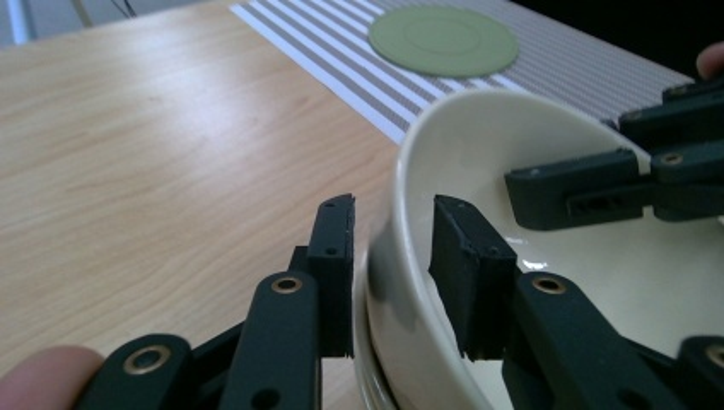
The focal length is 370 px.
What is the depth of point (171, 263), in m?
0.22
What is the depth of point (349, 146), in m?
0.29
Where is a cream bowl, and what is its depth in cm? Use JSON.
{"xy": [644, 262], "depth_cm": 13.4}
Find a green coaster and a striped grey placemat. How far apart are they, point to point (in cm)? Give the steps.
Green coaster: pixel (446, 41), depth ≈ 39.1 cm
Striped grey placemat: pixel (571, 69), depth ≈ 37.1 cm
Gap in the image plane ≈ 12.7 cm
Depth gap = 39.1 − 37.1 = 2.0 cm
Total distance = √(gap in the image plane² + depth gap²) = √(12.7² + 2.0²) = 12.9 cm
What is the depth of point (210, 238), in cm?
22.8
